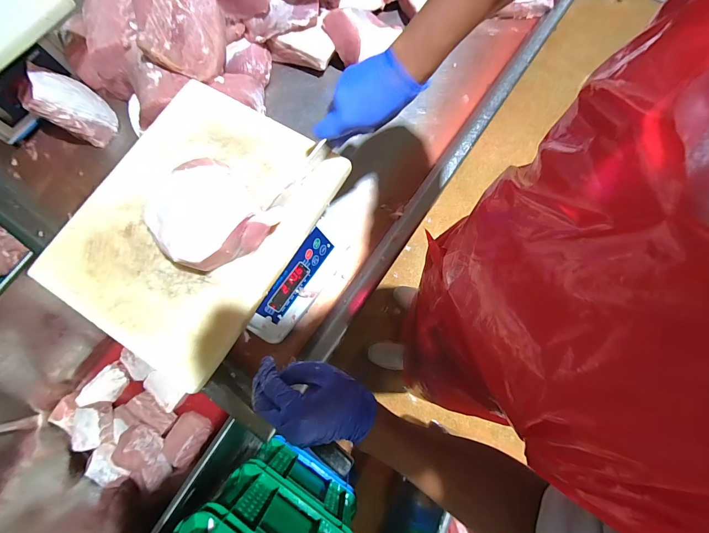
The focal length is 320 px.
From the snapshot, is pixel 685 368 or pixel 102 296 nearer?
pixel 685 368

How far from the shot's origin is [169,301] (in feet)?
1.41

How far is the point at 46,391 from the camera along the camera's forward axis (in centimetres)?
112.3

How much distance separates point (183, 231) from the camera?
0.40 metres

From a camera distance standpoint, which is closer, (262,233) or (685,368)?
(685,368)

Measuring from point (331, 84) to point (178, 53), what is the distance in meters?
0.32

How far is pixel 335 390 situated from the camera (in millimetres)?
341

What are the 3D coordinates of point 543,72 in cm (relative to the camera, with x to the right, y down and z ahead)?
(102.8, -105.5, 174.3)

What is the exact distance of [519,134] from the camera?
1.74 m

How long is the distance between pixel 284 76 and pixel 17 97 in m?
0.54

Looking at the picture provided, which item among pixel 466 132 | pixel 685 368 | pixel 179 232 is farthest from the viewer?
pixel 466 132

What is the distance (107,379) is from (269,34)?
124.9cm

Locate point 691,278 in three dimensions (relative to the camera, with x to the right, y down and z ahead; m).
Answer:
(0.141, 0.005, 0.134)

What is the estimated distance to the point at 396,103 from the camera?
0.39 m

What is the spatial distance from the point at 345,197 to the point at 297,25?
15.10 inches

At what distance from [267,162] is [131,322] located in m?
0.29

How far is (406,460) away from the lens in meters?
0.34

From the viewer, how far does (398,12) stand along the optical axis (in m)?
0.77

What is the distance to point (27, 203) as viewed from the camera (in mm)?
670

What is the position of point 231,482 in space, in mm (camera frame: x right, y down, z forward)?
(-299, 525, 779)

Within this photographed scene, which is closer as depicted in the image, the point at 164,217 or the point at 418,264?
the point at 164,217

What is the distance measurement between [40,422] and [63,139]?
993 mm

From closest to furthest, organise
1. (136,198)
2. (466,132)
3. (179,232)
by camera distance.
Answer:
(179,232) < (136,198) < (466,132)
